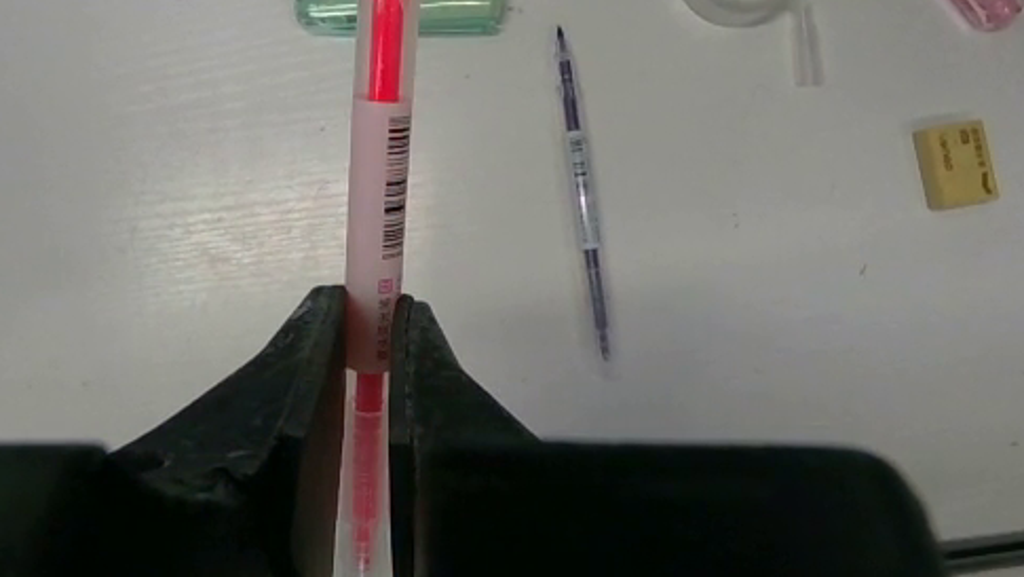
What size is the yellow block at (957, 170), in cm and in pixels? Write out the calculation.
True span ≈ 3.2 cm
Edges: (947, 125), (965, 206)
Span in pixels = sqrt((965 - 947)^2 + (206 - 125)^2) = 83 px
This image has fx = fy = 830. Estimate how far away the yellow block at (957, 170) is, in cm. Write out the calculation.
Distance = focal length * true span / span in pixels = 830 * 3.2 / 83 = 32.0 cm
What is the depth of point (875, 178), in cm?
33.4
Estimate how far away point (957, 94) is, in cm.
33.4
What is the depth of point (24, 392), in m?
0.349
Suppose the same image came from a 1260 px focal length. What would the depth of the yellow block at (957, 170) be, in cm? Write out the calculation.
Distance = focal length * true span / span in pixels = 1260 * 3.2 / 83 = 48.6 cm
